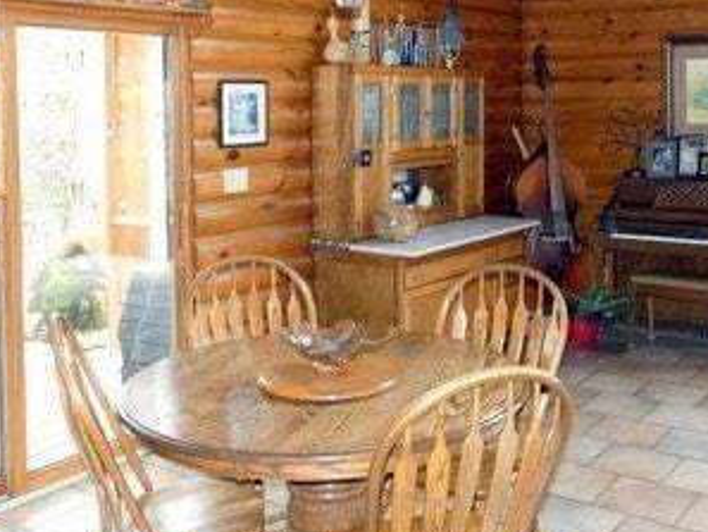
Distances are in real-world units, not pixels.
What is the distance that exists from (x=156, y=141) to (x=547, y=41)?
3291 millimetres

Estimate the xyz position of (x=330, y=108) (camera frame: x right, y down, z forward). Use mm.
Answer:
(-122, -823, 4720)

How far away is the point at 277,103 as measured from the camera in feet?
15.3

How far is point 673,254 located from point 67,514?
3.45m

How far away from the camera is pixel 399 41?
16.8ft

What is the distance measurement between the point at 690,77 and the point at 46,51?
3943mm

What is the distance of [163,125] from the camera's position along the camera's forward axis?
166 inches

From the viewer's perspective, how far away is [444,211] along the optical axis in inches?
217

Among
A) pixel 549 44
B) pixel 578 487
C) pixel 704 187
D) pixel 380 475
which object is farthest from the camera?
pixel 549 44

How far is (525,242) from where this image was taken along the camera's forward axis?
18.6 ft

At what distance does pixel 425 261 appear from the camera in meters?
4.67

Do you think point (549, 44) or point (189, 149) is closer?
point (189, 149)

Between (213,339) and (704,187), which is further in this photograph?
(704,187)

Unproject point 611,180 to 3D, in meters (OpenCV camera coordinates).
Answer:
(1.79, -0.59, 6.20)

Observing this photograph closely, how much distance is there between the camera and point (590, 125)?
6.26 meters

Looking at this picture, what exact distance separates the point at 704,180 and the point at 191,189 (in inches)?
124

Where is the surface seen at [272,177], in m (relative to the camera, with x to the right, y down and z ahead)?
(-0.41, -0.46, 4.68)

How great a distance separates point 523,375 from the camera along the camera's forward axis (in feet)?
6.44

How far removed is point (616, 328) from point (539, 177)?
1095 millimetres

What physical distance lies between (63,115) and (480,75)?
2.66 metres

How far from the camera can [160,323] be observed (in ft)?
15.0

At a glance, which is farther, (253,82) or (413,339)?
(253,82)

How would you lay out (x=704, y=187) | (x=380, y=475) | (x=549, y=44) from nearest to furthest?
(x=380, y=475), (x=704, y=187), (x=549, y=44)
